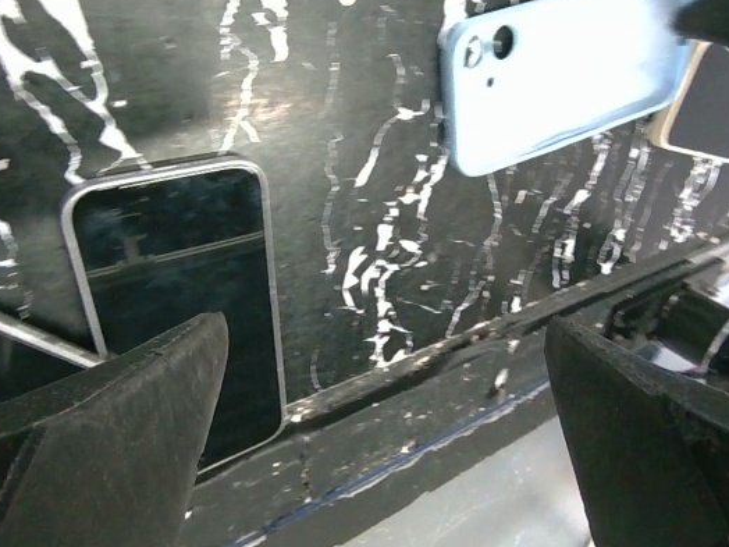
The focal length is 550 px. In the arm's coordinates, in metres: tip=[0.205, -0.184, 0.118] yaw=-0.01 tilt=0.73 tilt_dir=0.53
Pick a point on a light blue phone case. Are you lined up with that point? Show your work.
Light blue phone case: pixel (594, 61)
Going straight down, the gripper lands at: (241, 213)
Gap right in the picture ≈ 0.205 m
Gap up in the picture ≈ 0.039 m
Picture right, in the arm's axes = (cos(yaw), sin(yaw)) = (cos(-0.01), sin(-0.01)) = (1.000, -0.010)
Picture up, in the arm's axes = (-sin(yaw), cos(yaw)) = (0.010, 1.000)
Move = gap right × picture right + gap up × picture up = 0.205 × (1.000, -0.010) + 0.039 × (0.010, 1.000) = (0.205, 0.037) m
Target = tip + move = (0.205, -0.184) + (0.205, 0.037) = (0.410, -0.147) m
Distance to move = √(0.205² + 0.037²) = 0.208 m
Lined up (within 0.02 m)? 0.208 ≥ 0.02, so no
